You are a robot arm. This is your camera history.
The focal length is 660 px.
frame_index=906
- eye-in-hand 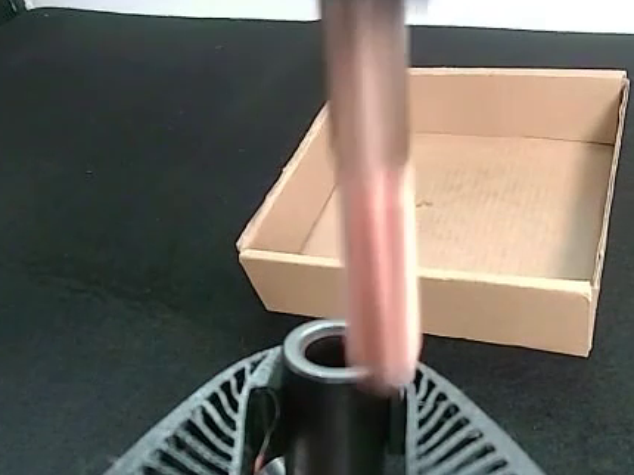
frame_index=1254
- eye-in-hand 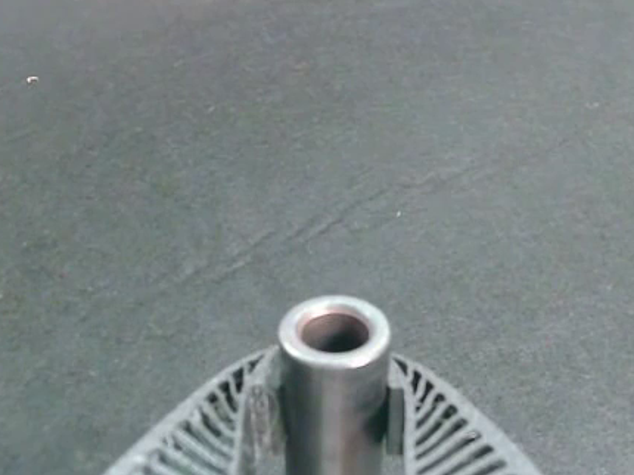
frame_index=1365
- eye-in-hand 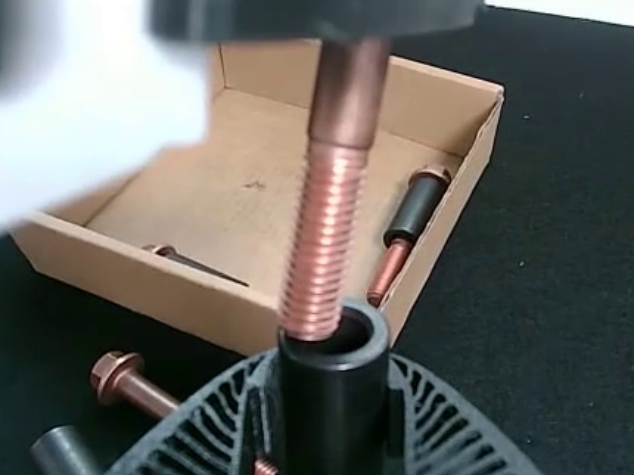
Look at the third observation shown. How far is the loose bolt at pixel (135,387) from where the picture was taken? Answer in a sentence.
The depth is 0.239m.
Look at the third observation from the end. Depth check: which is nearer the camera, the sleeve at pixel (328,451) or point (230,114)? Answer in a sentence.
The sleeve at pixel (328,451) is nearer.
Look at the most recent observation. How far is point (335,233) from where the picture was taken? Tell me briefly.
Roughly 0.101m from the viewpoint.
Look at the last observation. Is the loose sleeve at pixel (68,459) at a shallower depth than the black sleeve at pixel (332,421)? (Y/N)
N
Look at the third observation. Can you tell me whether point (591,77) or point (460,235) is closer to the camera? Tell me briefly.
point (460,235)
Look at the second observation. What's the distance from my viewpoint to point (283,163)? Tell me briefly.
Around 0.317m.
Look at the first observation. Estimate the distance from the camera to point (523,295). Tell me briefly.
Roughly 0.253m from the viewpoint.
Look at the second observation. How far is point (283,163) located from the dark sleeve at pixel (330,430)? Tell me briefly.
Around 0.214m.
